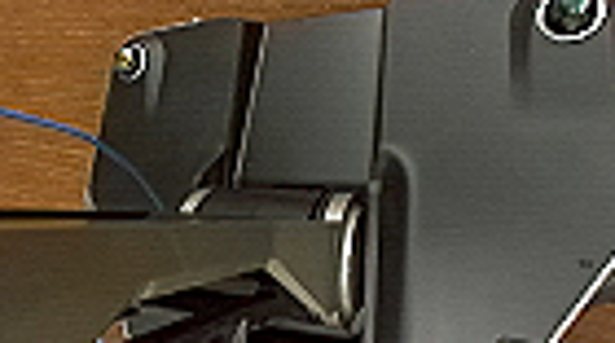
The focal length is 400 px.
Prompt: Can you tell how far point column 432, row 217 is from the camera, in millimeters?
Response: 388 mm

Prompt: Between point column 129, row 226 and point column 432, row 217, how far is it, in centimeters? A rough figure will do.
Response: 30 cm

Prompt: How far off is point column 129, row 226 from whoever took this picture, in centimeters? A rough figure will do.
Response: 16 cm

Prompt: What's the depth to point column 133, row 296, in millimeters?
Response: 161 mm

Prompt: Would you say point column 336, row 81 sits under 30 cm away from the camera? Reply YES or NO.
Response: NO

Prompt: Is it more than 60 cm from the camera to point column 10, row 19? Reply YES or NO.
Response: YES

